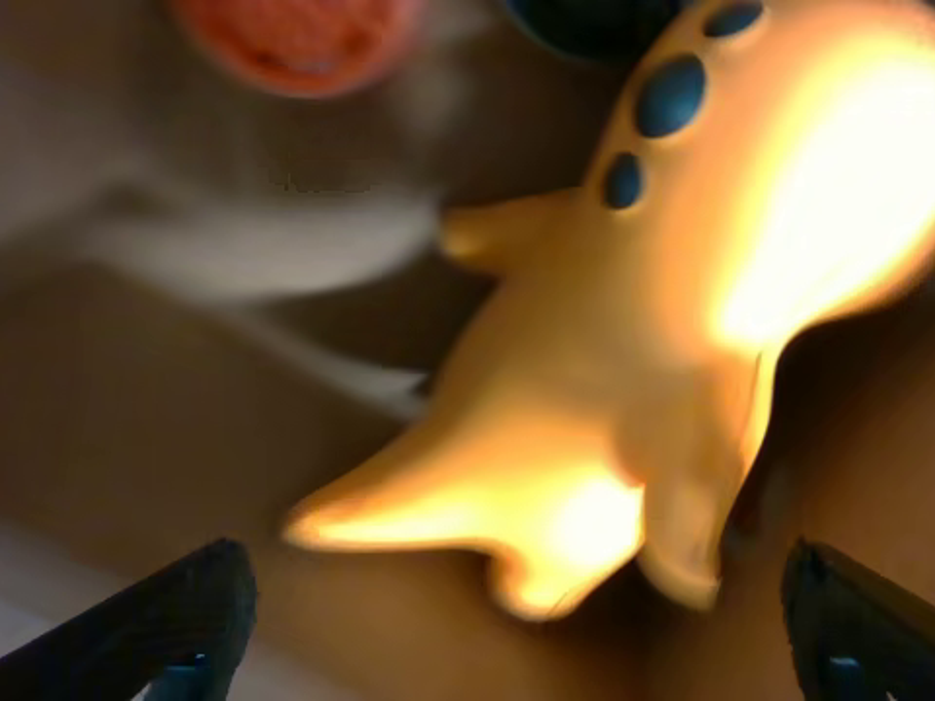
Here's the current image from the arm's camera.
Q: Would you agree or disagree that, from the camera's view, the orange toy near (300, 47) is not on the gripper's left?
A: disagree
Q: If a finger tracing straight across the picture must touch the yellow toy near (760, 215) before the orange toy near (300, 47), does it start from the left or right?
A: right
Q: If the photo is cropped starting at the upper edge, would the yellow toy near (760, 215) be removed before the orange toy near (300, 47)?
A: no
